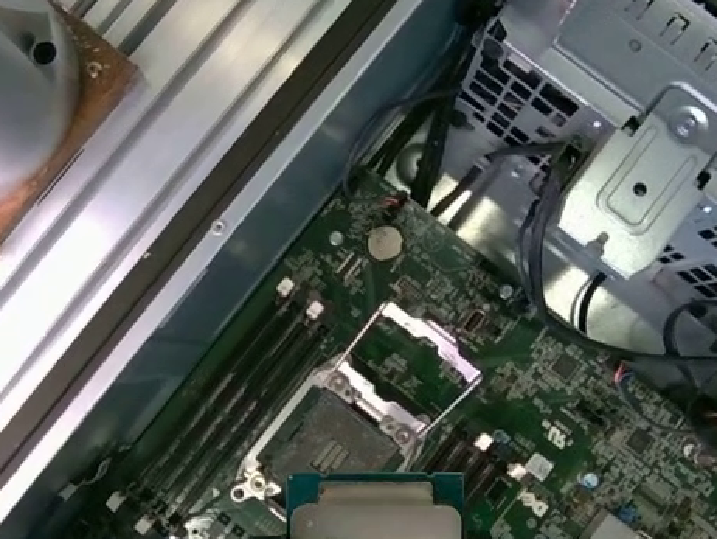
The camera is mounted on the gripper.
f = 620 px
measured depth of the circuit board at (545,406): 0.344 m
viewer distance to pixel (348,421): 0.337 m
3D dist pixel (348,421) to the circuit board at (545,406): 0.111 m
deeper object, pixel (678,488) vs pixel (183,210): Pixel (678,488)
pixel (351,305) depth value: 0.349 m
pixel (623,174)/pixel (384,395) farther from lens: Pixel (384,395)
